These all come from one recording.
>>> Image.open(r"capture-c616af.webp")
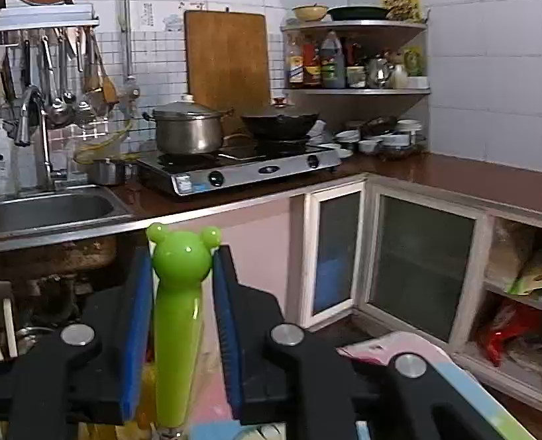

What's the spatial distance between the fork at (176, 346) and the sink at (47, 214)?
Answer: 1.19 m
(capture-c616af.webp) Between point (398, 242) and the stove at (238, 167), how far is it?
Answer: 0.72 m
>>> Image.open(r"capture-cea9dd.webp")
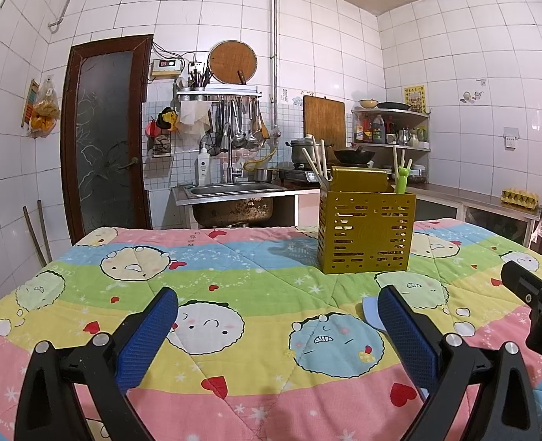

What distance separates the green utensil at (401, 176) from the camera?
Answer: 0.38 m
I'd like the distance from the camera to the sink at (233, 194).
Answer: 1.17 m
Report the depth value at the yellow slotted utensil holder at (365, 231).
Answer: 0.35 m
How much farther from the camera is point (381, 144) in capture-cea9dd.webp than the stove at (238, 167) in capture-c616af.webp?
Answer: 0.55 m
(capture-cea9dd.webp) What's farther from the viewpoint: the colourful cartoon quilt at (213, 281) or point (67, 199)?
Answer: point (67, 199)
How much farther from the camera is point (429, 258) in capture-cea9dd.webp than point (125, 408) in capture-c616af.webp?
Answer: 0.32 m
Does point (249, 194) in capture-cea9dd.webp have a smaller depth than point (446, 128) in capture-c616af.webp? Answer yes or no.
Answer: yes
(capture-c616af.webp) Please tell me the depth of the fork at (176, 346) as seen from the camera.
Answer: 0.13 m
